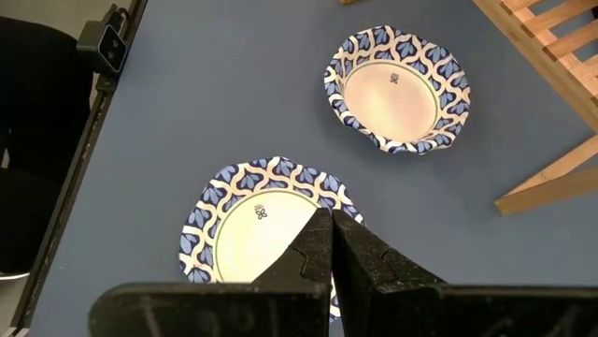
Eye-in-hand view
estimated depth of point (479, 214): 35.8 cm
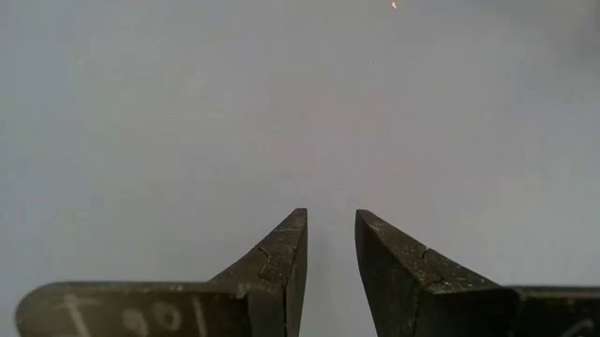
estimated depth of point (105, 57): 12.3 cm
